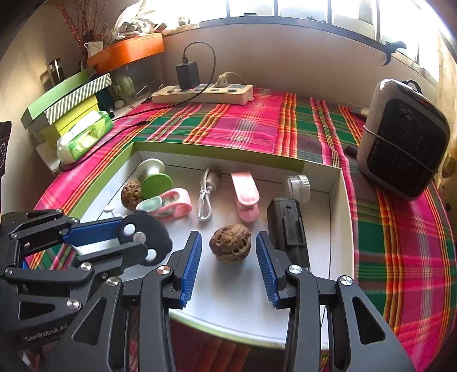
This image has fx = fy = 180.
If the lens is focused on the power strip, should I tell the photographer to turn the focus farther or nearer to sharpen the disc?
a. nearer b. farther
a. nearer
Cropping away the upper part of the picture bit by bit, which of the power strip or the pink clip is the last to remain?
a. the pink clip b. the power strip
a. the pink clip
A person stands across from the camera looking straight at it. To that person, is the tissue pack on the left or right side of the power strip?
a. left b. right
b. right
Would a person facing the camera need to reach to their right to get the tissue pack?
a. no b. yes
b. yes
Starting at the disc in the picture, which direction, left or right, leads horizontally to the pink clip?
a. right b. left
a. right
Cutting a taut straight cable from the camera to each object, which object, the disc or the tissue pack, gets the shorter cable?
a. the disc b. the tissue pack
a. the disc
